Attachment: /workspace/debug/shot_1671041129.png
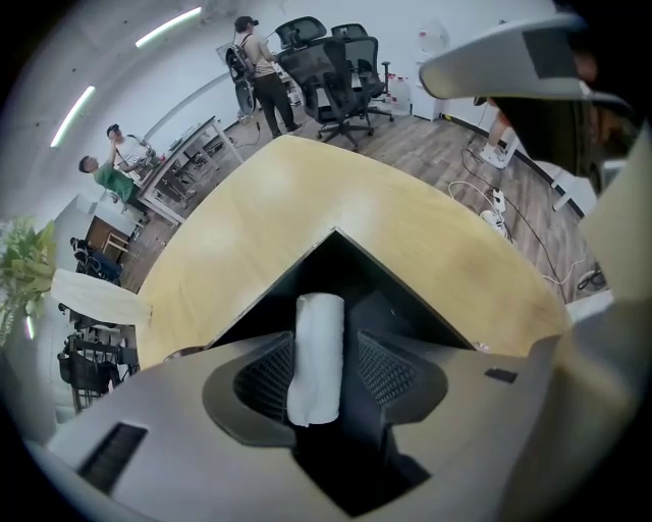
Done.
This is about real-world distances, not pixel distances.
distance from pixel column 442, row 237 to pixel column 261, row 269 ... 0.2 m
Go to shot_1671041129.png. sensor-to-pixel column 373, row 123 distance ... 1.5 m
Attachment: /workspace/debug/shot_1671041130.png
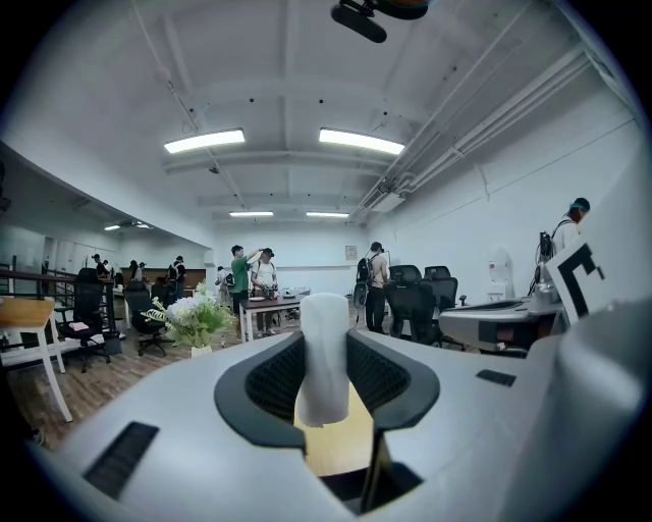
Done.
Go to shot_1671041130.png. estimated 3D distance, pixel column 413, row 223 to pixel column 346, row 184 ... 2.1 m
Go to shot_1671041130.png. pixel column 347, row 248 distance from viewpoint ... 6.1 m
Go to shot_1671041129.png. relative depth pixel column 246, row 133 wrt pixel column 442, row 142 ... 1.4 m
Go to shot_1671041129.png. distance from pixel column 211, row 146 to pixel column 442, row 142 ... 4.7 m
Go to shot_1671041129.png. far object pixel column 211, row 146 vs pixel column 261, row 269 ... Pixel column 211, row 146
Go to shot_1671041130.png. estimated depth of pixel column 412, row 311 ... 1.4 m
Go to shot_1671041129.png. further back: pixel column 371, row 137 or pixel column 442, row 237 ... Pixel column 371, row 137
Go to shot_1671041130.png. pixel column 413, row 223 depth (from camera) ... 3.6 m
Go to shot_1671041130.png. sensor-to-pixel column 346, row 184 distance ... 4.0 m
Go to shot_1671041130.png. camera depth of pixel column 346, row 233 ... 6.1 m
